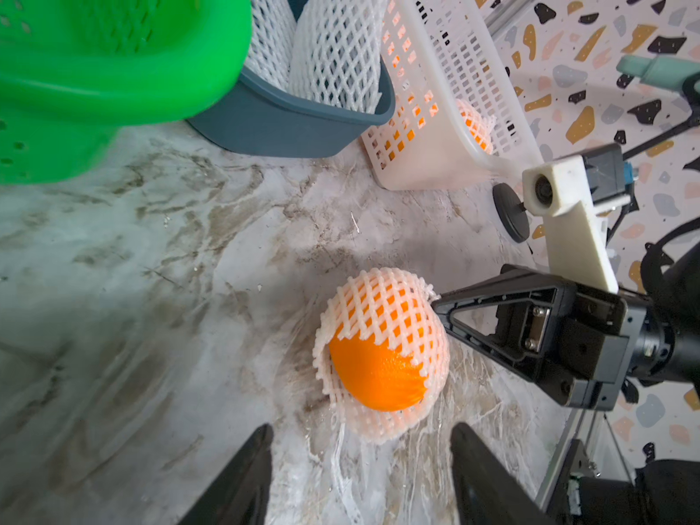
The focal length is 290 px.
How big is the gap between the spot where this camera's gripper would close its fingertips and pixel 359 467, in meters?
0.112

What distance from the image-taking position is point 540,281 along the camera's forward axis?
0.185m

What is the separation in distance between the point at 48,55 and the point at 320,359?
0.141 m

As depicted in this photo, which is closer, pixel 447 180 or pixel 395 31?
pixel 395 31

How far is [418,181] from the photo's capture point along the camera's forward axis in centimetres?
27.8

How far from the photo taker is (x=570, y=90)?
0.559m

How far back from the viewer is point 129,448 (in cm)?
12.0

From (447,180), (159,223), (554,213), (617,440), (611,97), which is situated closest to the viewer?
(159,223)

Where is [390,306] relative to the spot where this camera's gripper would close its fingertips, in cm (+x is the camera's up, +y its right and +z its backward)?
(3.2, 1.8, -6.1)

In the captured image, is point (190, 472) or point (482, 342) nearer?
point (190, 472)

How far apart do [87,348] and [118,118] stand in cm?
9.6

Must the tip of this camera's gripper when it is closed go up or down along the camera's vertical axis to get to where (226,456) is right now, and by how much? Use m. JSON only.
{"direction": "down", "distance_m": 0.033}

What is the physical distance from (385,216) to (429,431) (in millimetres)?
181

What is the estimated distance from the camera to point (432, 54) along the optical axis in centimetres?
20.3

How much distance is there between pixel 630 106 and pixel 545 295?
0.561m

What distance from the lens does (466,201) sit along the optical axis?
1.436ft

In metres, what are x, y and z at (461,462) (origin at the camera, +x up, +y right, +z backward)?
(-0.053, 0.032, -0.081)

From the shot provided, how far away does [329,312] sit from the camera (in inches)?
6.49

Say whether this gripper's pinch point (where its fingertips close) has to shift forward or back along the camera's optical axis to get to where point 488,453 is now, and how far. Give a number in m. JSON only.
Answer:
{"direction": "back", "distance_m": 0.018}

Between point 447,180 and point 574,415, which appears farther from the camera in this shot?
point 574,415

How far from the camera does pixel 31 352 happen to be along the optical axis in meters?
0.112

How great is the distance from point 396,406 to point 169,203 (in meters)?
0.155

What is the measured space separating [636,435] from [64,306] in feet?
2.742

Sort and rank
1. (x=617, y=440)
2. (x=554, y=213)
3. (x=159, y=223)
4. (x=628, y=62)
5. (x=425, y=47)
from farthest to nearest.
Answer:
1. (x=617, y=440)
2. (x=628, y=62)
3. (x=425, y=47)
4. (x=554, y=213)
5. (x=159, y=223)

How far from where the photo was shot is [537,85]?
59.4cm

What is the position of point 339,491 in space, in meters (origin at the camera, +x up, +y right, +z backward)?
(-0.126, -0.006, -0.169)

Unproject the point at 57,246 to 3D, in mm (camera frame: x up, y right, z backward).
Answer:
(6, -121, -127)
